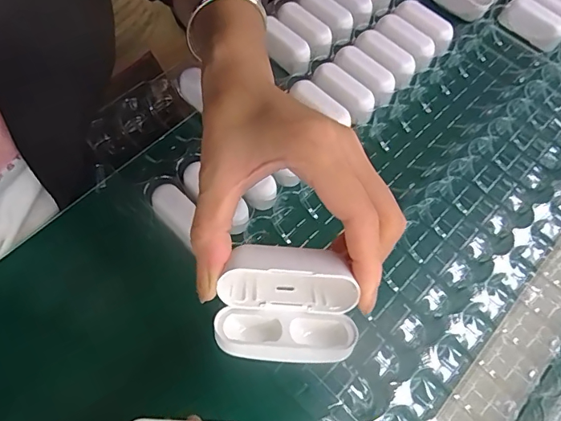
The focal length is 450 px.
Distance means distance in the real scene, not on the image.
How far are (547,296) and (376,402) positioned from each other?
158 mm

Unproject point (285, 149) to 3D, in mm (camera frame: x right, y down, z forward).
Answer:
(2, -29, 212)

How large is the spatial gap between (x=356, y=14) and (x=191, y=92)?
18.5 centimetres

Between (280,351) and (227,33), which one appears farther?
(227,33)

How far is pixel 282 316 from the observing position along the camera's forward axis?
21.5cm

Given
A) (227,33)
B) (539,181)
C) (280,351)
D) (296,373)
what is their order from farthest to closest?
1. (539,181)
2. (296,373)
3. (227,33)
4. (280,351)

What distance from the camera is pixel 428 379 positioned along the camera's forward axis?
32.0 centimetres

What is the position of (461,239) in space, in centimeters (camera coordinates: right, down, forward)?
(14.4, 2.3, 37.0)

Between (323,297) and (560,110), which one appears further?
(560,110)

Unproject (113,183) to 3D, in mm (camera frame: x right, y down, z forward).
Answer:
(-133, -21, 348)

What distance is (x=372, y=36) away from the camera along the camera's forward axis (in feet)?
1.393

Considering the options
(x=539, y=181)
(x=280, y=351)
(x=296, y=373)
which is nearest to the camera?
(x=280, y=351)

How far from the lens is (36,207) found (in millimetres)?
326

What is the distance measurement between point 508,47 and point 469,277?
0.256 m

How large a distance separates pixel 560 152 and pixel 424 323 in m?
0.214

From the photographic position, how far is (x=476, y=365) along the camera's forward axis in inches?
12.88

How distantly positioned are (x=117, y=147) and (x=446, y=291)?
0.289m

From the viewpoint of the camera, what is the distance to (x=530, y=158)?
0.415 meters

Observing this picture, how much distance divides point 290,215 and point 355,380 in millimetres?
132

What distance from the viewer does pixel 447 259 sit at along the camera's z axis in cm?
36.3

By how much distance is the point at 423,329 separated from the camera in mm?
338

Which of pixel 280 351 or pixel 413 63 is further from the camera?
pixel 413 63

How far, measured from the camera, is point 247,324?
0.707 ft
